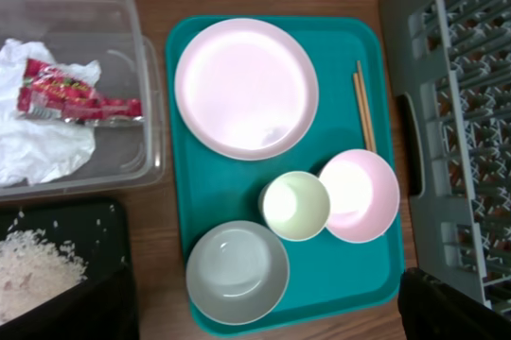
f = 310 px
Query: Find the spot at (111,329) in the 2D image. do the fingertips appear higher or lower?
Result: Higher
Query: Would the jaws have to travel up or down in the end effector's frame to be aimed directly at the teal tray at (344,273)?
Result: Down
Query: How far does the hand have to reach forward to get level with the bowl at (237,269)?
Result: Approximately 23.1 cm
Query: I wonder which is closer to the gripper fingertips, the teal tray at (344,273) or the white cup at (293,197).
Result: The white cup
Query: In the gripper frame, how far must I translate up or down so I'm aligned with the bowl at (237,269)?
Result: Down 21.9 cm
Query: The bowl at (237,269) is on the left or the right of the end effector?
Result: Left
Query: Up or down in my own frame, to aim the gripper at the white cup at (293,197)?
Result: Down
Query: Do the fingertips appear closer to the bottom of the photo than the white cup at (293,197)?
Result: Yes
